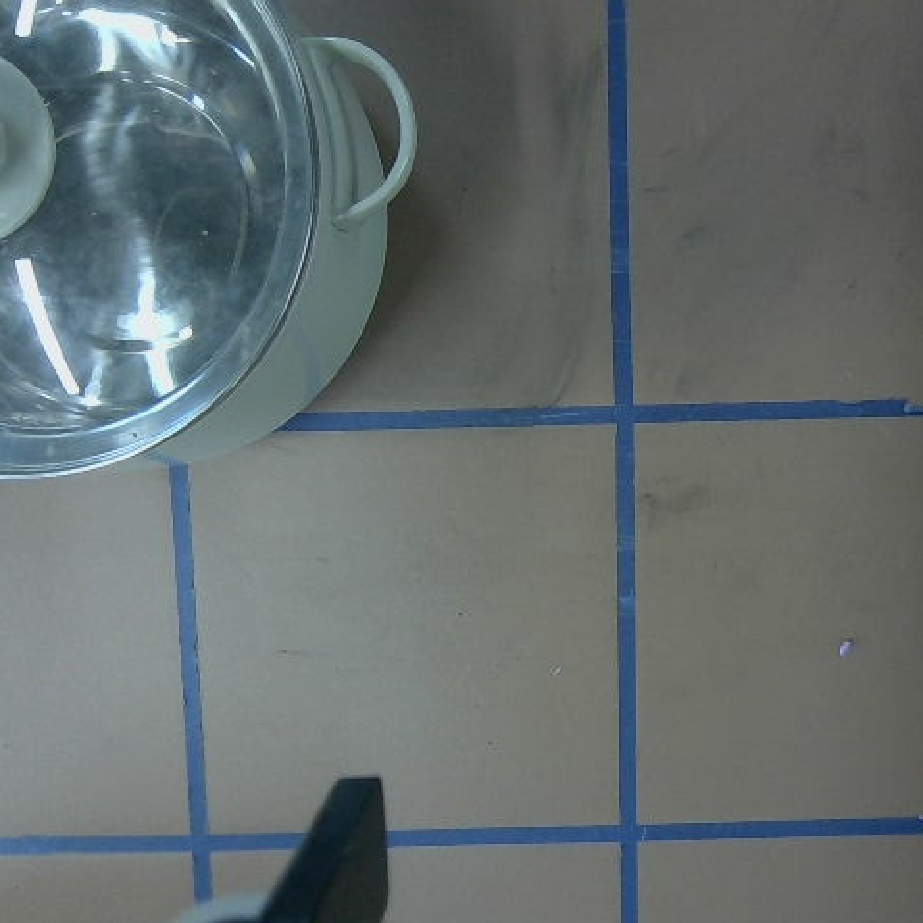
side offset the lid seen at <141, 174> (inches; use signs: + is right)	-8
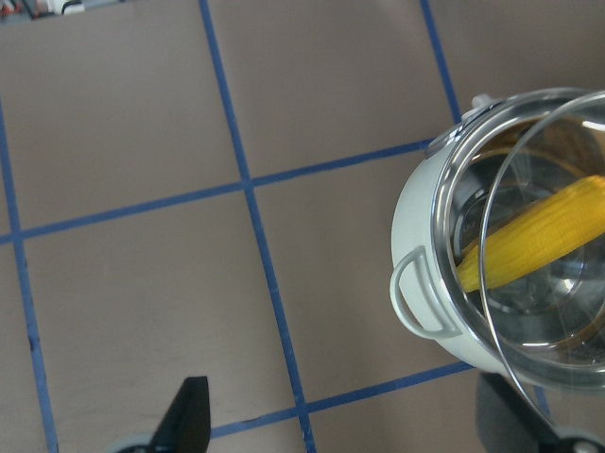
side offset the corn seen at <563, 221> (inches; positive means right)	8
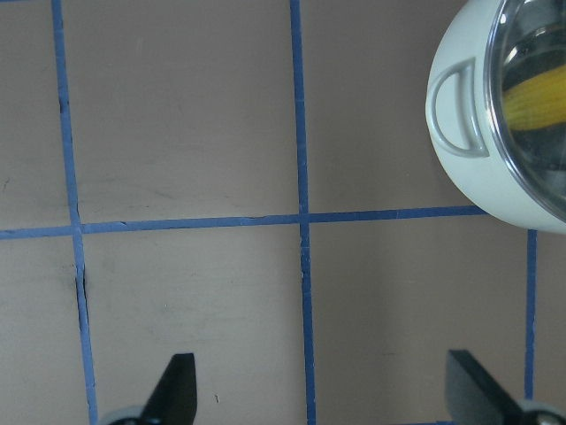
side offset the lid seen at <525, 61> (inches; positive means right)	8
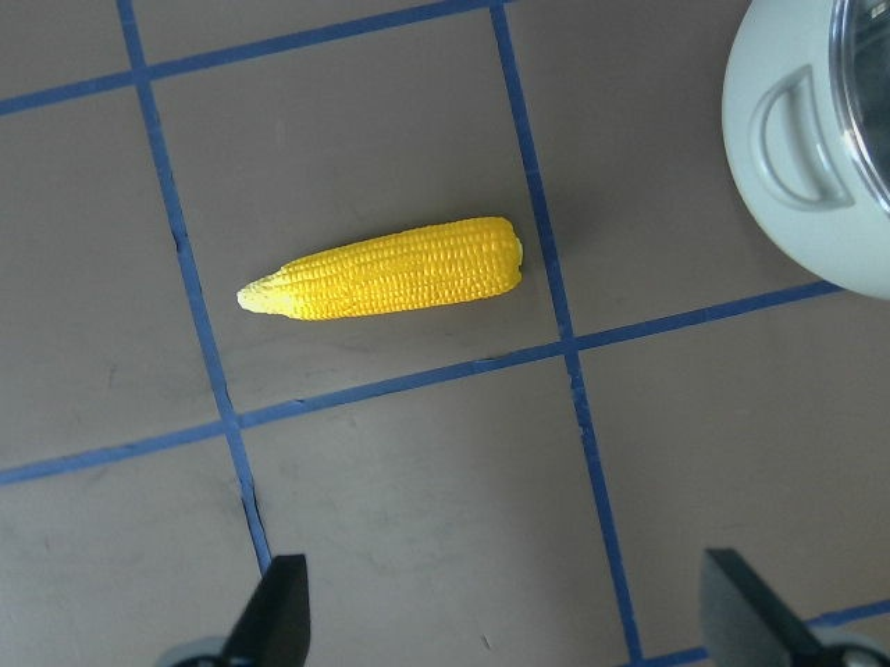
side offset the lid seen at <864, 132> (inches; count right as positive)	7
